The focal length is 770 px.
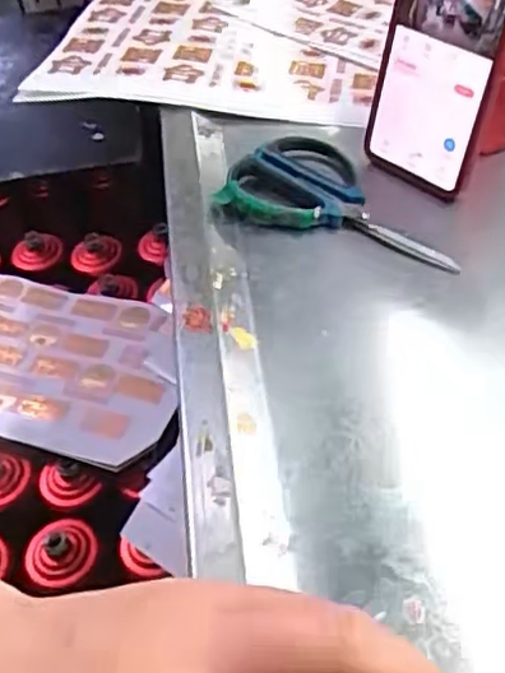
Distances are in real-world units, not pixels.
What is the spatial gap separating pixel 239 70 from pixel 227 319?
0.287m

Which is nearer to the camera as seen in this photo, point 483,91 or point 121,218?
point 483,91

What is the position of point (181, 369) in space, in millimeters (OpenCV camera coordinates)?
(-38, 17, 415)

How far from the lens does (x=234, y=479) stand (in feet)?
1.186

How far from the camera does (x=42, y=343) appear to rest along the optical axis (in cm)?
97.5

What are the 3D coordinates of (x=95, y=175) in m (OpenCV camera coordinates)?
(-0.262, -0.268, 1.268)

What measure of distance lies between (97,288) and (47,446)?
0.872 ft

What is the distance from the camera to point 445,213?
1.629ft

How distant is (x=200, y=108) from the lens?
0.585m

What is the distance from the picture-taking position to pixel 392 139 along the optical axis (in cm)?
50.9

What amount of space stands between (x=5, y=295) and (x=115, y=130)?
36.9 cm

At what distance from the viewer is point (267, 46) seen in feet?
2.162

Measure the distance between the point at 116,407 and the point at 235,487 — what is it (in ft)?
1.844

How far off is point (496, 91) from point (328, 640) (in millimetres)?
391

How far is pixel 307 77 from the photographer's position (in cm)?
61.7

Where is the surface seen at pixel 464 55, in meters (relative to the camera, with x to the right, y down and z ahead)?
(0.129, -0.171, 0.455)

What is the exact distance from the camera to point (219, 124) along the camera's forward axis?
0.580m

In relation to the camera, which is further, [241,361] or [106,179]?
[106,179]

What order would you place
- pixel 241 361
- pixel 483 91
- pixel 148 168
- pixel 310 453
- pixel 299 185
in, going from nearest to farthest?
pixel 310 453
pixel 241 361
pixel 483 91
pixel 299 185
pixel 148 168

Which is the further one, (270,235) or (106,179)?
(106,179)

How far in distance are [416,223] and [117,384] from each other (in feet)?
1.689

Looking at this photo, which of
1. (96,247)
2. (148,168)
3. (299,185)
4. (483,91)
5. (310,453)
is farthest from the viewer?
(148,168)

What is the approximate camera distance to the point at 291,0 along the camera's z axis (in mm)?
733
